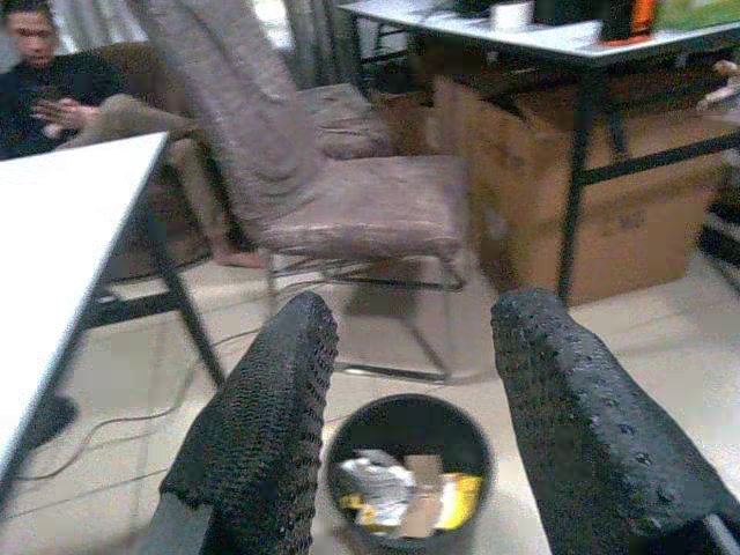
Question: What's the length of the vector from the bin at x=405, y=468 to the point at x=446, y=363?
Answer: 40.7 cm

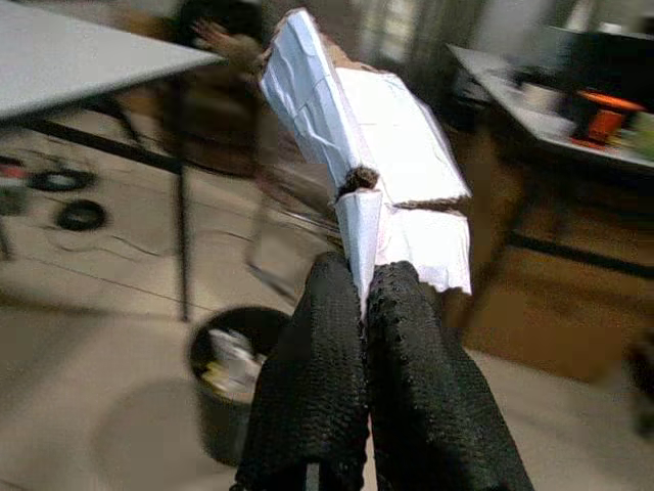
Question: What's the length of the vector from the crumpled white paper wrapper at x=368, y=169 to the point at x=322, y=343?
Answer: 5.0 cm

